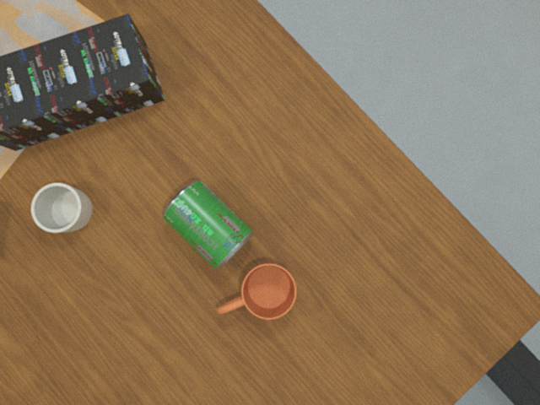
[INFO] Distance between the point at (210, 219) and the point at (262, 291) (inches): 5
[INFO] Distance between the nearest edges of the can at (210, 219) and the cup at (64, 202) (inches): 4
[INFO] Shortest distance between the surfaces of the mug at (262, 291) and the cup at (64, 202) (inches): 9
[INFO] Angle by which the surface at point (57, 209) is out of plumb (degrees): 90
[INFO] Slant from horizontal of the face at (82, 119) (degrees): 90
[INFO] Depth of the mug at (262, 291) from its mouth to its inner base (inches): 2
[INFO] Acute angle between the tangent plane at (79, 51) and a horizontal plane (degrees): 0
